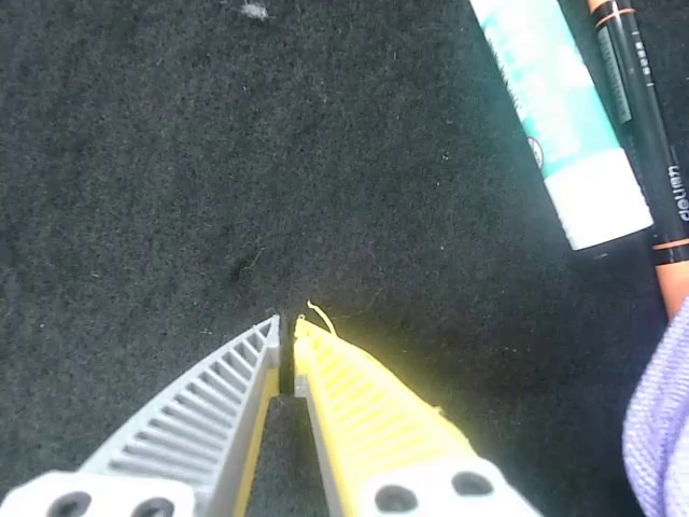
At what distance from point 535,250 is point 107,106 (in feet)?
0.459

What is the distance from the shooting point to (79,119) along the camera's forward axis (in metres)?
0.158

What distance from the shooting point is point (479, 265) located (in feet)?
0.476

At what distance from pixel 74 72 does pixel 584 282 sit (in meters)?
0.172

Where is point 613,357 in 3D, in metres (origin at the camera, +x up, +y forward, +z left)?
(-0.031, 0.146, -0.083)

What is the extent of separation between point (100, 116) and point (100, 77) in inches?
0.51

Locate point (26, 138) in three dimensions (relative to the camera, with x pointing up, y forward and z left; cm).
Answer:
(3.6, 15.7, 9.8)

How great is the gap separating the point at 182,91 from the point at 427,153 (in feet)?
0.257

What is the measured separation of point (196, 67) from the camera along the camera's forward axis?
0.152 m

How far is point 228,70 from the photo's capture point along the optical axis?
15.4cm

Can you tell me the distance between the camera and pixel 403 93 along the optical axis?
0.498ft

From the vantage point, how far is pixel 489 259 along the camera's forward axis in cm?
14.4

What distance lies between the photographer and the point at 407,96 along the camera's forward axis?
0.498 ft

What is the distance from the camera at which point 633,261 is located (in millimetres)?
147

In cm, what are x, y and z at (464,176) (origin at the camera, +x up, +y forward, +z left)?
(2.3, 14.8, -4.0)

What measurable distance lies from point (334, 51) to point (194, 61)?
4.3 cm

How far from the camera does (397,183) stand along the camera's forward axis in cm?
14.9
